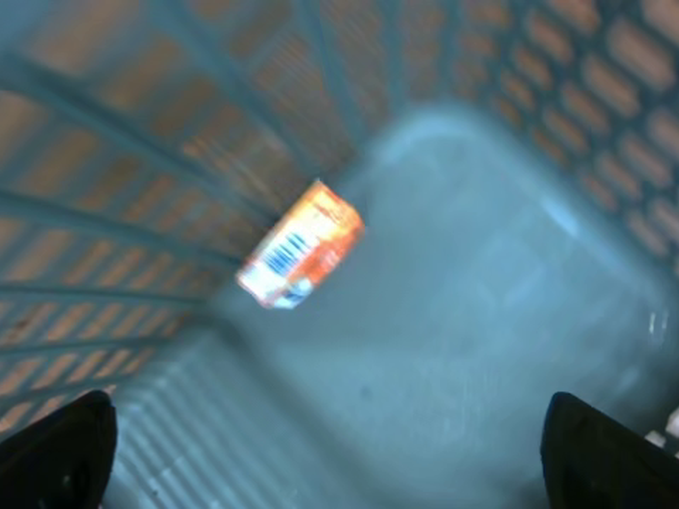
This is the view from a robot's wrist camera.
**Depth check: is the spot at x=497, y=485 in front of the spot at x=95, y=98 from the camera's point of view? Reply YES or NO.**
NO.

**Guess how far the spot at x=187, y=273 is from the lens. In inches, please. Round it. Digits only.**
10

**Estimate the distance that separates the spot at x=463, y=77 and the spot at x=586, y=106. In inches, please. Round it. Digits only.**
3

**What depth does the camera see the spot at x=586, y=106 at in inches? Round it. Digits only.**
9

**Depth comparison between the spot at x=183, y=132 and the spot at x=463, y=77: which is farther?**
spot at x=463, y=77

**Estimate the distance that separates the spot at x=95, y=98 and the spot at x=497, y=485. In inches, please. Round it. Digits only.**
12

